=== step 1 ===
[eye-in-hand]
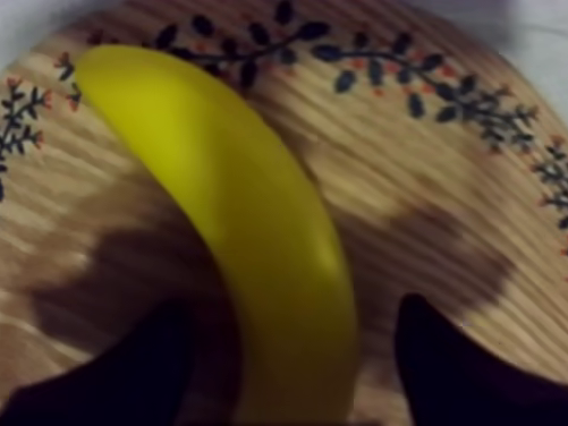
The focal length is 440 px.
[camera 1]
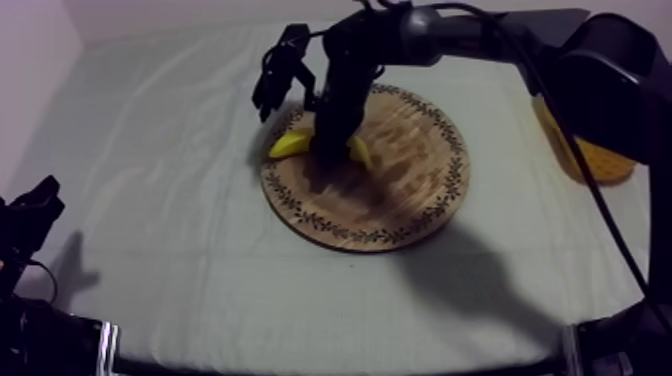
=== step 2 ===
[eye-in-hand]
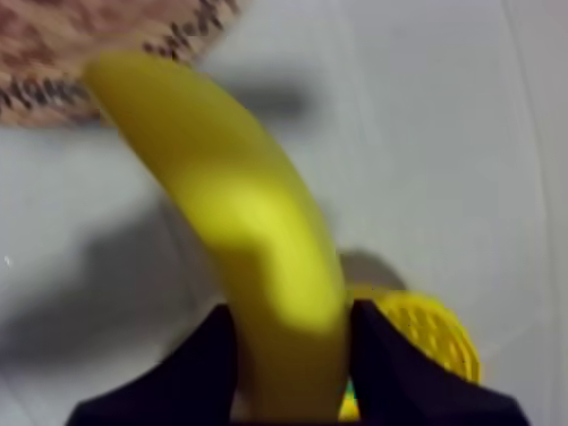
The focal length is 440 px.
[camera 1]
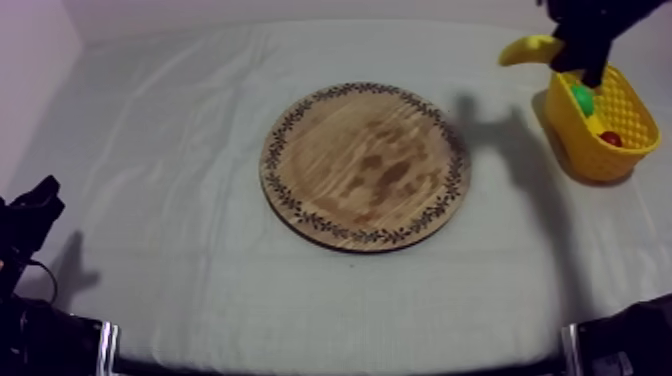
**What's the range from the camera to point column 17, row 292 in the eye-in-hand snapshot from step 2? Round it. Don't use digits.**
twenty-six centimetres

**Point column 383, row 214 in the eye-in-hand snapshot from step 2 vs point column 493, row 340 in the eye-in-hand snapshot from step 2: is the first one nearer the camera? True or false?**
true

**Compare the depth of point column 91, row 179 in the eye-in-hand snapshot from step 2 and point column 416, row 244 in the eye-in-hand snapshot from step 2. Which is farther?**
point column 416, row 244 in the eye-in-hand snapshot from step 2

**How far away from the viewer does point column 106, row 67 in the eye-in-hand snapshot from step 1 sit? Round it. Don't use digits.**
nine centimetres

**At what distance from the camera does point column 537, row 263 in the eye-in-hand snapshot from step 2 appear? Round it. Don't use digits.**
forty-one centimetres

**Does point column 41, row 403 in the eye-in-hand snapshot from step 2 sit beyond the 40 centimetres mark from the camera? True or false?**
false

